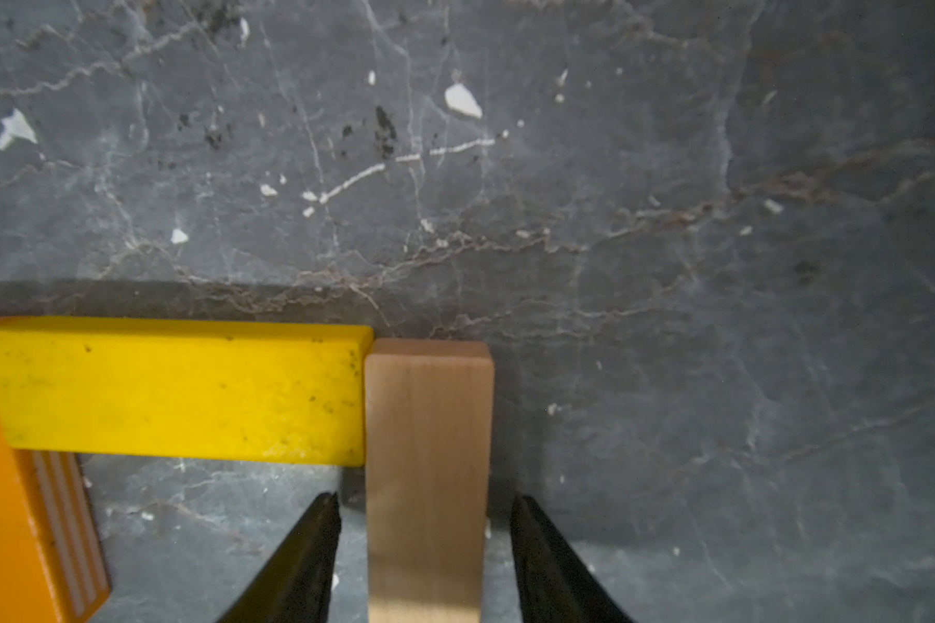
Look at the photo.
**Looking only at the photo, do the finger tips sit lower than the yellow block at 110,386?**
yes

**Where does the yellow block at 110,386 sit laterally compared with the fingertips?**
left: 8 cm

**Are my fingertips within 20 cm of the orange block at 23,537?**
yes

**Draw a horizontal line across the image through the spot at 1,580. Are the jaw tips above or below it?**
above

